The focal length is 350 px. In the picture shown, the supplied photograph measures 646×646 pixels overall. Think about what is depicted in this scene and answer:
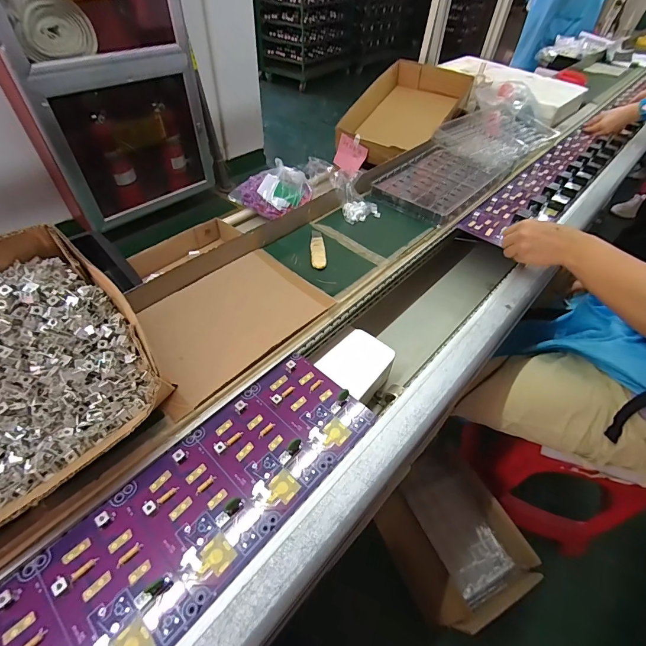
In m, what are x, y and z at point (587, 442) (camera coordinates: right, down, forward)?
(0.483, 0.218, 0.644)

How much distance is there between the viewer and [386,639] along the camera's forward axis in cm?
103.7

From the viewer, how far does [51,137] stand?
1434 millimetres

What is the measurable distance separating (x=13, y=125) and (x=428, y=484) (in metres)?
2.195

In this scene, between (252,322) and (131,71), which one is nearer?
(252,322)

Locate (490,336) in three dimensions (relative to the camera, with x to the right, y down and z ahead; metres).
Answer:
(0.244, 0.020, 0.511)

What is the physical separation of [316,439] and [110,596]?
0.230 metres

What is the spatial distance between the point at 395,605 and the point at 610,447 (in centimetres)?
84.0

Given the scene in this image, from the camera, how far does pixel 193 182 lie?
2.083 meters

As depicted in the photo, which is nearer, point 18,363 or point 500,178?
point 18,363

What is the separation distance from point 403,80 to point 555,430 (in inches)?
43.09

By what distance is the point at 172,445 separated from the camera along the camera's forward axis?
1.296 feet

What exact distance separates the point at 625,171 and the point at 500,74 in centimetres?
63.3

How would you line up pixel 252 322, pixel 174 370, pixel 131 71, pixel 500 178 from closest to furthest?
pixel 174 370 → pixel 252 322 → pixel 500 178 → pixel 131 71

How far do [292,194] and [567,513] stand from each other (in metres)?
1.258

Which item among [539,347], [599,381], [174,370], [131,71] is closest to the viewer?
[174,370]

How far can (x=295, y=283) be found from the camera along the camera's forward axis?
568 mm

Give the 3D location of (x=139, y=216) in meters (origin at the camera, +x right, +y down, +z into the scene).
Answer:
(-1.035, -0.600, 1.991)

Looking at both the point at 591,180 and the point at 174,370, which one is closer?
the point at 174,370

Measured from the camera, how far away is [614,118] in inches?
45.08

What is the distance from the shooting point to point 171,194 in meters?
2.023

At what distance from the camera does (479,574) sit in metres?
0.795

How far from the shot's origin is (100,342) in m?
0.395
